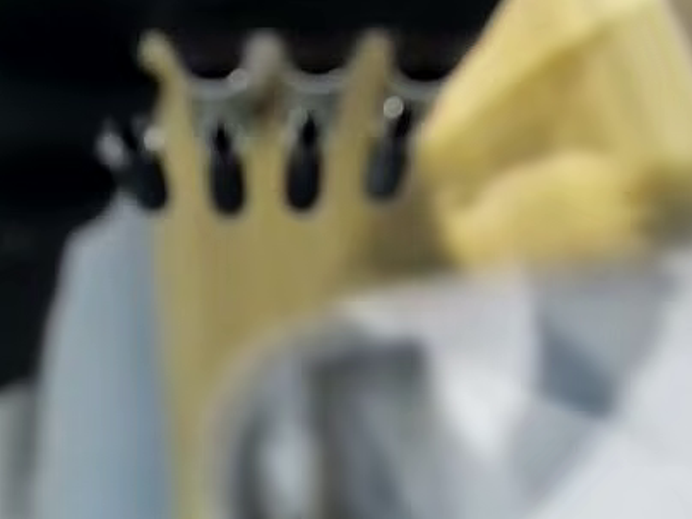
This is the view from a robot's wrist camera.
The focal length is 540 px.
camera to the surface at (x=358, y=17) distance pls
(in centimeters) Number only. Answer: 7.4
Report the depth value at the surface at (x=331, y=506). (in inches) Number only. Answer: 7.3
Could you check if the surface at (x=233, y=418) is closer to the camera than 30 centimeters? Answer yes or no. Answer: Yes.
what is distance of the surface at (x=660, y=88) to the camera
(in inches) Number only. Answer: 6.6
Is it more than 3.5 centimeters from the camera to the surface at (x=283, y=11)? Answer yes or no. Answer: Yes.
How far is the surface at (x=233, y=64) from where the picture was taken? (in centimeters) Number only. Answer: 10.6
